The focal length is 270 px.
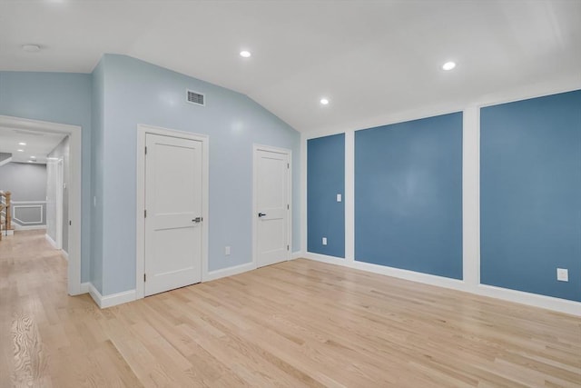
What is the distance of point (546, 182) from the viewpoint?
124 inches

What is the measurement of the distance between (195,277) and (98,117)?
2.48 meters

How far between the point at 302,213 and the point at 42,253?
231 inches

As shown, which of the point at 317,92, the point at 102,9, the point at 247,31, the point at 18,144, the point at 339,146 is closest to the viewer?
the point at 102,9

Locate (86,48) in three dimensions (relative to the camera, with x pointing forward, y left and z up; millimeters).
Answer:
(2938, 2249, 1603)

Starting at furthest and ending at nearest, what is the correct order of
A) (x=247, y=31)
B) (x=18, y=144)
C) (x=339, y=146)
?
(x=18, y=144)
(x=339, y=146)
(x=247, y=31)

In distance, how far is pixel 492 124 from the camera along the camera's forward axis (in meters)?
3.52

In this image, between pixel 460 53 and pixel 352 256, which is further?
pixel 352 256

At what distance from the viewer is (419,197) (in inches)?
163

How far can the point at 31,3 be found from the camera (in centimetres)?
208

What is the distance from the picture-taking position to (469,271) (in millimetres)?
3645

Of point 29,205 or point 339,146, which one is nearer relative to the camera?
point 339,146

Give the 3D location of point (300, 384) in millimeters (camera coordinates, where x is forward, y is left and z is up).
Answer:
(1843, -72, -1320)

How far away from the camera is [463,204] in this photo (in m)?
3.73

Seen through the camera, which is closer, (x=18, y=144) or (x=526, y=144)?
(x=526, y=144)

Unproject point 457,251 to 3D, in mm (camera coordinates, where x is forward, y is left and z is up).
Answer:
(3779, -2365, -812)

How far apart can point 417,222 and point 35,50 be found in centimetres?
519

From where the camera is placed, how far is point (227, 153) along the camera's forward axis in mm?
4363

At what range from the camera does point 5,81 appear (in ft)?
10.1

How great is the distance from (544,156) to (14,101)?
628 cm

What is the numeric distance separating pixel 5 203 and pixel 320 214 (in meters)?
10.5

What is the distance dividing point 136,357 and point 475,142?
4526 millimetres

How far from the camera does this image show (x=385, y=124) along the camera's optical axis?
14.8 feet
